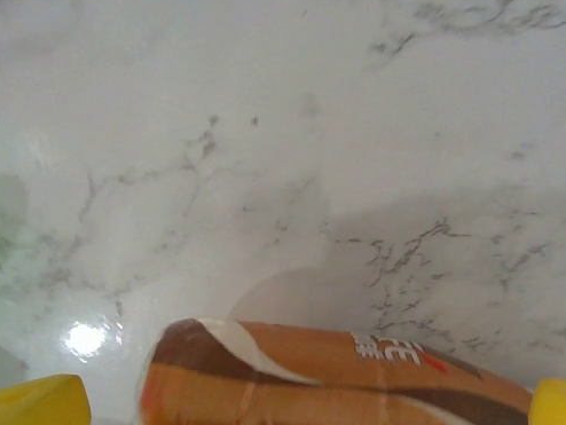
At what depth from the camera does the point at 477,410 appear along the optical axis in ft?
0.340

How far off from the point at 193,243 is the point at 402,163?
8.3 cm

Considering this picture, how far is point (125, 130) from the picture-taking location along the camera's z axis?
177mm

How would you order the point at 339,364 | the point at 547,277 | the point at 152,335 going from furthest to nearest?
the point at 152,335 → the point at 547,277 → the point at 339,364

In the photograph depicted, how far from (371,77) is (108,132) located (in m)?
0.102

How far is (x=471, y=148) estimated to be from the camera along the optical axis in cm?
15.7

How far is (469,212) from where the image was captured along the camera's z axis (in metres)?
0.156

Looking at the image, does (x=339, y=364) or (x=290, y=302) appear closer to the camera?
(x=339, y=364)

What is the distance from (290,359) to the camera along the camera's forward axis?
108 mm

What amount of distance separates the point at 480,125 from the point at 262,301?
10.1 cm

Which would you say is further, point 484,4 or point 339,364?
point 484,4

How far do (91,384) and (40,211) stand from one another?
70 mm

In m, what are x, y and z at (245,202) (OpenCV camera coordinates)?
(-0.014, -0.004, 0.169)

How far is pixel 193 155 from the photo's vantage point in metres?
0.173

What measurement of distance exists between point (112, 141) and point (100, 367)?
87 mm

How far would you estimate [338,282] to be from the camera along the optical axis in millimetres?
162

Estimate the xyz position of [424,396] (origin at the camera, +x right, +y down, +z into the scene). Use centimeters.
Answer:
(3.4, 4.4, 10.3)

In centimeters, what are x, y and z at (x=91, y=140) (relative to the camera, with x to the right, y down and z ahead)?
(-7.4, -2.8, 17.9)

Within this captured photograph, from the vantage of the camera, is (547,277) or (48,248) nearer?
(547,277)

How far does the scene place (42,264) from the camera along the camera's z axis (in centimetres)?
18.0

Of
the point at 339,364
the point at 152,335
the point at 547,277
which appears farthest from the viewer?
the point at 152,335

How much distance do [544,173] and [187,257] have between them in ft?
0.434

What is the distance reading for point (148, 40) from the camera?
177mm
